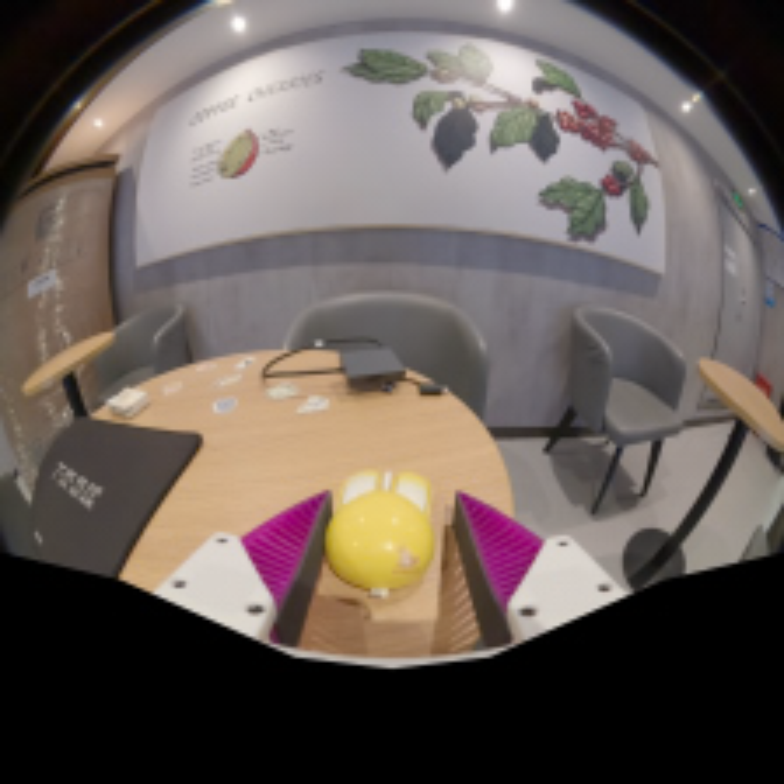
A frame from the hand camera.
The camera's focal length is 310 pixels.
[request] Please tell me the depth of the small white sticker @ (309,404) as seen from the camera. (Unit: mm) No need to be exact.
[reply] It's 340 mm away.
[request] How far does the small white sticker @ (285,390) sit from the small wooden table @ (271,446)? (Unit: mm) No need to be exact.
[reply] Roughly 118 mm.
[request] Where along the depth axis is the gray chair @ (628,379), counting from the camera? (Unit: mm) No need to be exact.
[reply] Its depth is about 1241 mm.
